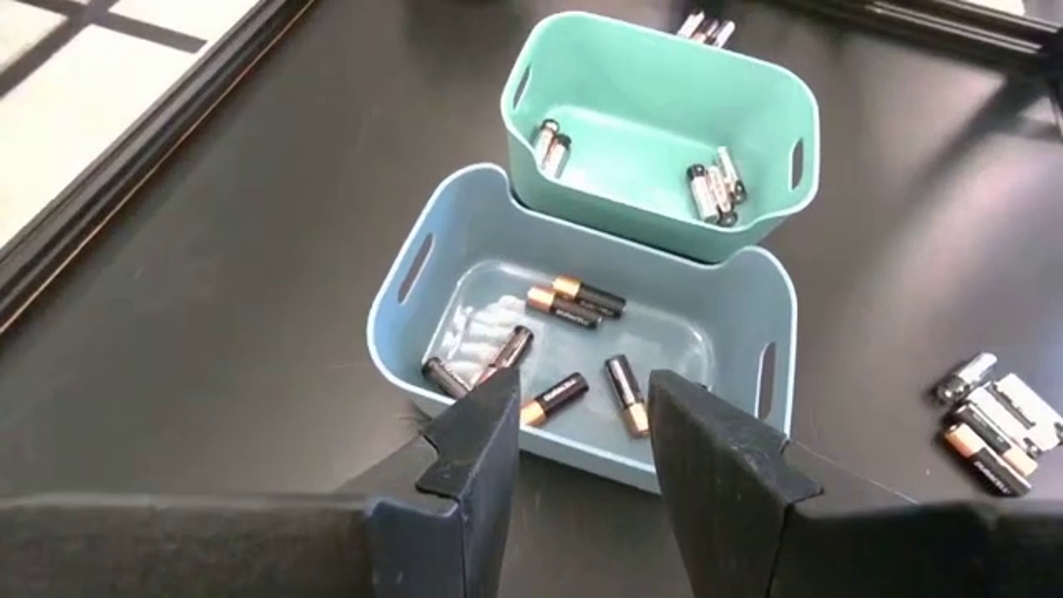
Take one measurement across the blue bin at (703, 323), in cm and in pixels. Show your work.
Real size ≈ 20.4 cm
Opposite edges: (391, 271), (791, 396)
Size in pixels = √((791 − 391)² + (396 − 271)²) = 419 px
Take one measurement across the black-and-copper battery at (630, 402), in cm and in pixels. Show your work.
Real size ≈ 4.9 cm
Opposite edges: (614, 356), (643, 436)
Size in pixels = √((643 − 614)² + (436 − 356)²) = 85 px
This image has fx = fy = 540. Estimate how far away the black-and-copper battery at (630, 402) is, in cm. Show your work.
Distance = focal length × real size ÷ size in pixels = 540 × 4.9 ÷ 85 = 31.1 cm
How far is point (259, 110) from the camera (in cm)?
41.1
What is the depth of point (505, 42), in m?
0.48
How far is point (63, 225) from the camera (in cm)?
32.8
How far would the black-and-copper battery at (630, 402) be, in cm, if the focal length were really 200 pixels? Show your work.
Distance = focal length × real size ÷ size in pixels = 200 × 4.9 ÷ 85 = 11.5 cm
